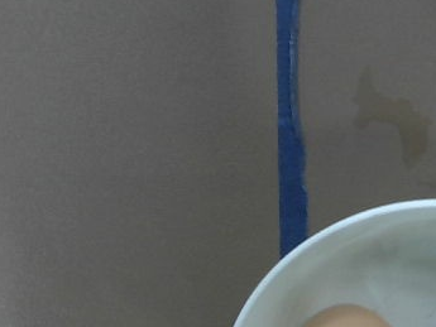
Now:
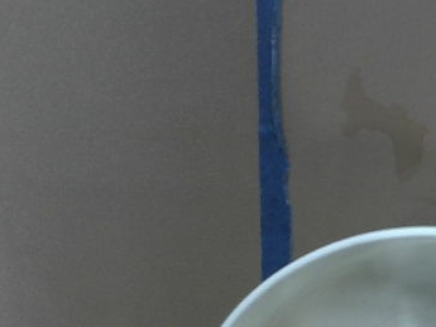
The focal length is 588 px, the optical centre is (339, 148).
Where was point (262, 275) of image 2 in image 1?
[281, 253]
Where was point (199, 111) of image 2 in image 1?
[222, 106]
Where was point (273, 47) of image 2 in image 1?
[291, 47]
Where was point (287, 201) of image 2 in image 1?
[304, 187]
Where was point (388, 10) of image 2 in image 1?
[396, 15]
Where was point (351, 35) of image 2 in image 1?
[363, 37]
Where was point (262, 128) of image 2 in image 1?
[281, 121]
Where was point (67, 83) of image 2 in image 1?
[98, 81]
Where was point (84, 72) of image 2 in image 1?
[114, 71]
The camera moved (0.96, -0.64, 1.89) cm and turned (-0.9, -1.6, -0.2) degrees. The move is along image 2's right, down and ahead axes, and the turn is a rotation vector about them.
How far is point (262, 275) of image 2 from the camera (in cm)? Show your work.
Same point in image 1: (281, 253)
Lens distortion: small
Without the rotation = (281, 253) rotated by (0.9, 1.6, 0.2) degrees = (297, 243)
Disparity in x = 297 − 262 = 35 px
Pixels from centre = 297 − 339 = -42 px
Depth = (focal length × move right − pixels from centre × move ahead) ÷ disparity = (588 × 0.96 − (-42) × 1.89) ÷ 35 = (564.48 − (-79.38)) ÷ 35 = 643.86 ÷ 35 = 18.4 cm
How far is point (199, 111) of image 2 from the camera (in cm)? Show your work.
Same point in image 1: (222, 106)
Lens distortion: small
Without the rotation = (222, 106) rotated by (0.9, 1.6, 0.2) degrees = (239, 97)
Disparity in x = 239 − 199 = 40 px
Pixels from centre = 239 − 339 = -100 px
Depth = (focal length × move right − pixels from centre × move ahead) ÷ disparity = (588 × 0.96 − (-100) × 1.89) ÷ 40 = (564.48 − (-189)) ÷ 40 = 753.48 ÷ 40 = 18.8 cm
